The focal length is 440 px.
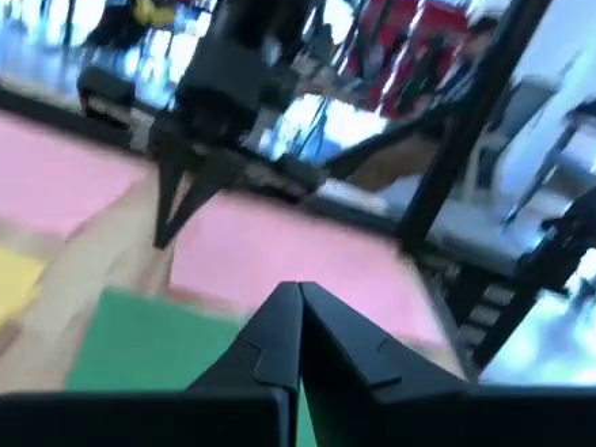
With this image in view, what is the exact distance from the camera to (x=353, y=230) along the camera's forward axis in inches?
26.90

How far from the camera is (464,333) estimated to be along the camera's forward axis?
2.423 ft

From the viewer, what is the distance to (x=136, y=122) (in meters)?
0.302

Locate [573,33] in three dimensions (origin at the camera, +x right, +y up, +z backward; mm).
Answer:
(2149, 1490, -3609)

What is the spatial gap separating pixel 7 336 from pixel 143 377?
3.94 inches

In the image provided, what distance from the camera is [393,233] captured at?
27.34 inches

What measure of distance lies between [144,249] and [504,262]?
1.859ft

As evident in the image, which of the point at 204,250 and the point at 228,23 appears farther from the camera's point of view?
the point at 204,250

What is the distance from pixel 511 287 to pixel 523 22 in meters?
0.384

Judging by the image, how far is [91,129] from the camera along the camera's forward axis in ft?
2.082

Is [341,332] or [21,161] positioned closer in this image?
[341,332]

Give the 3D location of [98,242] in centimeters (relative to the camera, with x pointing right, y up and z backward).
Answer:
(-20.2, -1.9, -42.9)

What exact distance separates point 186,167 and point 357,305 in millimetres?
274

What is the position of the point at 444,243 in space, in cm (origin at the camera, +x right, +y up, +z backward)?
(22.6, -3.2, -70.4)

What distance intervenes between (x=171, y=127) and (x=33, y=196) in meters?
0.260

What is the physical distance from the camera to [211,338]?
367 mm

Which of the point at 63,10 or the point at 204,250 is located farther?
the point at 63,10

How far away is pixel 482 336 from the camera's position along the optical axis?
74.3cm

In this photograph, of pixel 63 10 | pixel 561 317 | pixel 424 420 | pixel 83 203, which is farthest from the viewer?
pixel 63 10

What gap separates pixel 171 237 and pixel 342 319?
236mm

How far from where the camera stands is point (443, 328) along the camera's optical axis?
536 millimetres

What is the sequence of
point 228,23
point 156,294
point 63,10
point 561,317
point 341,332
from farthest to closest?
point 63,10 > point 561,317 > point 156,294 > point 228,23 > point 341,332

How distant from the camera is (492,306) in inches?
28.49
